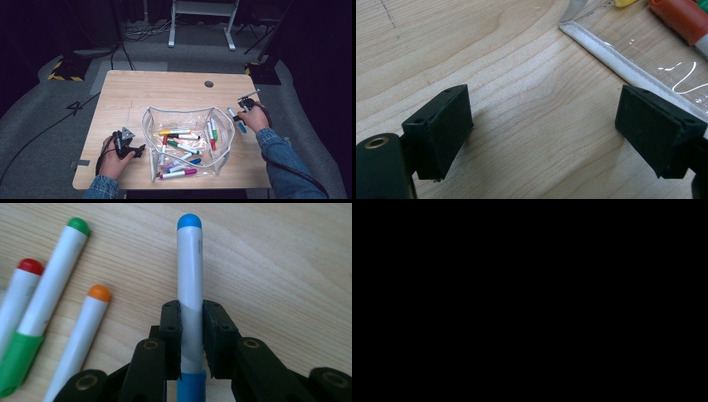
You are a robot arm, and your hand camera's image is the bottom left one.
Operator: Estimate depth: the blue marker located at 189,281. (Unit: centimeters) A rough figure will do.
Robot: 9 centimeters
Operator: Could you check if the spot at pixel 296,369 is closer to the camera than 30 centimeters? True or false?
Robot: true
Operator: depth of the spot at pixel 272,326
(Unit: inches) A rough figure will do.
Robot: 5 inches
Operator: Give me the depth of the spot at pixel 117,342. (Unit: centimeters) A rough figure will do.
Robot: 13 centimeters
